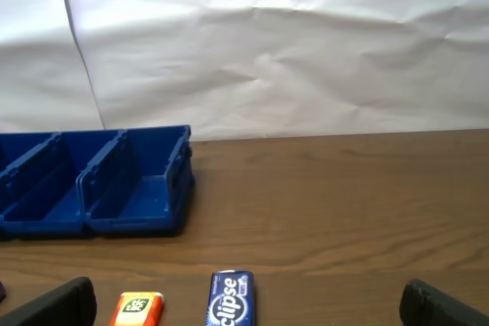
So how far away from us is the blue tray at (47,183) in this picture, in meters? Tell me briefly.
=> That's 0.433 meters.
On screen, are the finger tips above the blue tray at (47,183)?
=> No.
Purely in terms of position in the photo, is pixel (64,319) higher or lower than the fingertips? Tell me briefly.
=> Pixel (64,319) is lower in the photo.
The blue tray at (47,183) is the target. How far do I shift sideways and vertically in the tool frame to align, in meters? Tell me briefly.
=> Move the gripper 0.279 meters left and 0.135 meters down.
